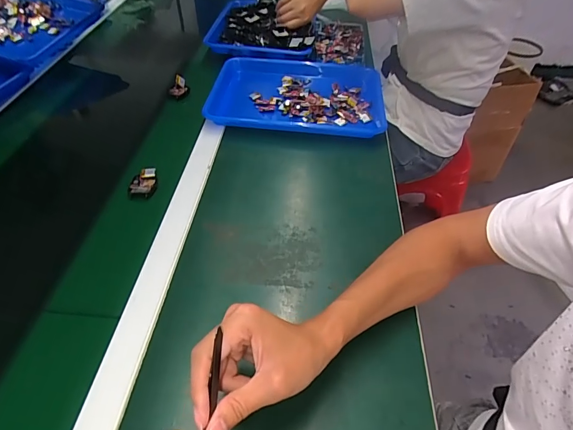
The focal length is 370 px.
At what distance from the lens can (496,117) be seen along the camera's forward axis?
1.404 metres

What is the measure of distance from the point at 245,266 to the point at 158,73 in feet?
2.126

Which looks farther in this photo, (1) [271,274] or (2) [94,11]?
(2) [94,11]

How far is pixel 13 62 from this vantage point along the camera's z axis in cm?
76.1

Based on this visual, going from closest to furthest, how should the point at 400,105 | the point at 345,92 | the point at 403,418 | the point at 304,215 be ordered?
1. the point at 403,418
2. the point at 304,215
3. the point at 345,92
4. the point at 400,105

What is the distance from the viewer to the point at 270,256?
1.602ft

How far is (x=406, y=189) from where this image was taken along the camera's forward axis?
1.101 metres

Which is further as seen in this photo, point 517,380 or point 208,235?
point 208,235

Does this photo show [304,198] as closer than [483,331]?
Yes

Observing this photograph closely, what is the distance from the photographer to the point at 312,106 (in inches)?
28.08

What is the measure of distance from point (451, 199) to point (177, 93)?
82.3 centimetres

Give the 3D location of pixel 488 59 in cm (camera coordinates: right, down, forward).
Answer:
(45.3, -34.8, 83.5)

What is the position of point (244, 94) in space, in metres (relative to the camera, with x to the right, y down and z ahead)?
(-0.085, -0.242, 0.752)

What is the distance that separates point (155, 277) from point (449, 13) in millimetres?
744

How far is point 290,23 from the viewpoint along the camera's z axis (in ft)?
2.848

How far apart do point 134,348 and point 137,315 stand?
0.039m

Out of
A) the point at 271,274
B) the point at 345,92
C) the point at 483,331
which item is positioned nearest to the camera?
the point at 271,274

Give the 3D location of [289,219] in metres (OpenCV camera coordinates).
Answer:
(0.004, 0.007, 0.533)

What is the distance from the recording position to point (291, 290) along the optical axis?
453 mm

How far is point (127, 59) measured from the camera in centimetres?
96.7

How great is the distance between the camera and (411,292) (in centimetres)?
41.0

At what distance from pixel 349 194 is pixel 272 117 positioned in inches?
8.84

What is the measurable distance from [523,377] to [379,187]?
0.314 metres
